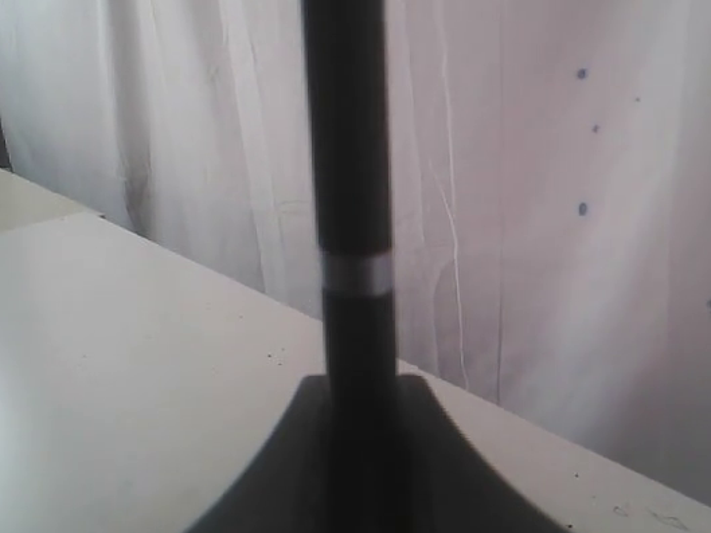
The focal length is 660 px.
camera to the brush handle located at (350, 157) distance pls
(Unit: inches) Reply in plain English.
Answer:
The brush handle located at (350, 157) lies at roughly 3.1 inches from the camera.
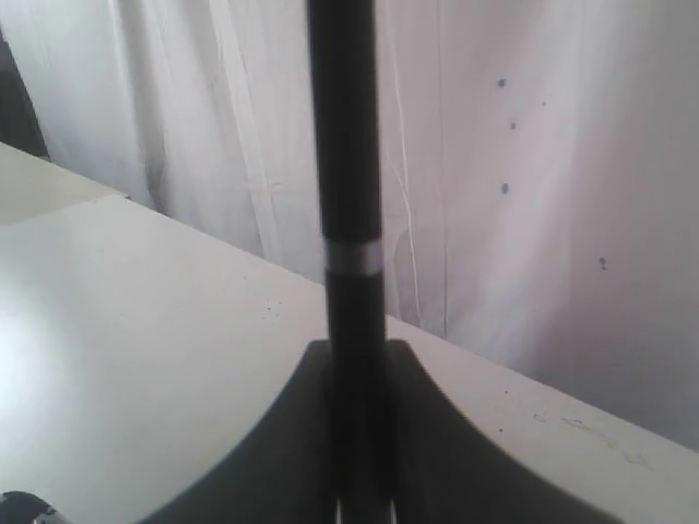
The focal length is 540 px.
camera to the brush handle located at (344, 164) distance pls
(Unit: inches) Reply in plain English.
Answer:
The brush handle located at (344, 164) lies at roughly 3.2 inches from the camera.
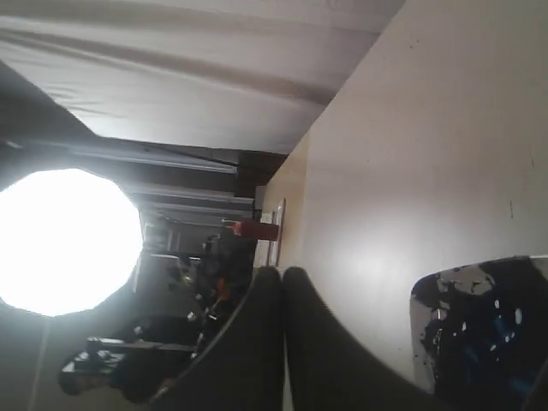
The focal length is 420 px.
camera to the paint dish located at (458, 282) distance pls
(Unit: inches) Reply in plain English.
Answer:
The paint dish located at (458, 282) lies at roughly 13.9 inches from the camera.
